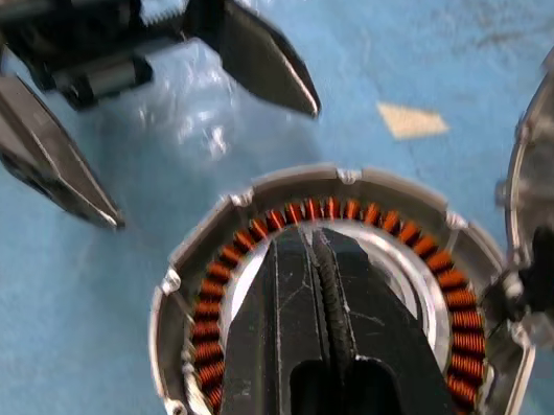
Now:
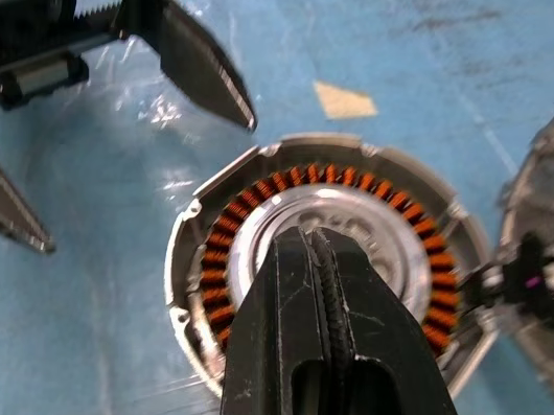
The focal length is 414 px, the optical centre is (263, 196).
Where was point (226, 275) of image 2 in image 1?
hidden
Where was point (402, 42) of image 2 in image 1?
[467, 59]
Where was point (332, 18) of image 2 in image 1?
[390, 41]
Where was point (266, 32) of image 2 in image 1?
[323, 60]
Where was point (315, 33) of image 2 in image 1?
[373, 57]
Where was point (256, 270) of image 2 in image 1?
hidden
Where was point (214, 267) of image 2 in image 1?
hidden
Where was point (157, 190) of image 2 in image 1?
hidden
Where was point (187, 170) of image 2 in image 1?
hidden
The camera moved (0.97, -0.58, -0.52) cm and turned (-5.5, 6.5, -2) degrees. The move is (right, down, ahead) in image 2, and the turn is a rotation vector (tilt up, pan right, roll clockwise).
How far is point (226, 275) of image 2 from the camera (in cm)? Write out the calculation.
In image 1: hidden, so can't triangulate
Depth ≈ 11.3 cm
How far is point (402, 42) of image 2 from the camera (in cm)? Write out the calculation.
In image 1: (467, 59)
Lens distortion: small
Corrected for the turn = (467, 59) rotated by (5.5, -6.5, 2) degrees = (423, 28)
Shift in x = 423 - 402 = 21 px
Pixels from centre = 423 - 263 = 160 px
Depth = (focal length × move right - pixels from centre × move ahead) / shift = (414 × 0.97 - 160 × (-0.52)) / 21 = (401.58 - (-83.2)) / 21 = 484.78 / 21 = 23.1 cm
